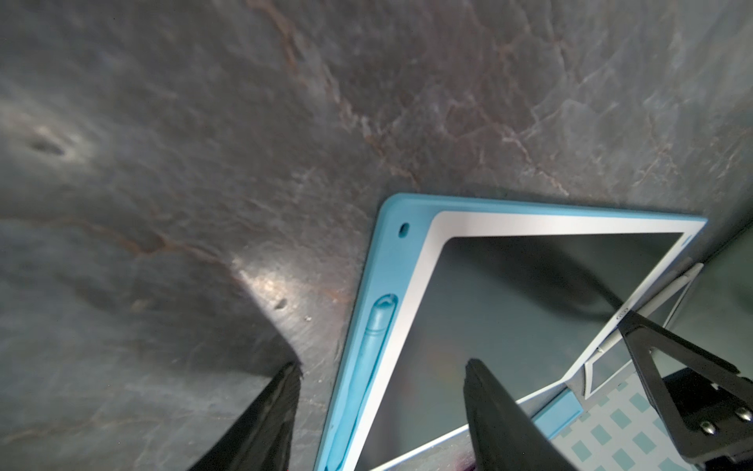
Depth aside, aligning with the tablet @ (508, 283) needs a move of 0.06 meters to the right and 0.01 meters up.
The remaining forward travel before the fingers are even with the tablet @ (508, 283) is 0.03 meters.
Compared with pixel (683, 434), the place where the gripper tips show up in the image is higher.
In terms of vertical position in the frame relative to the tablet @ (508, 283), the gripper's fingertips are further down.
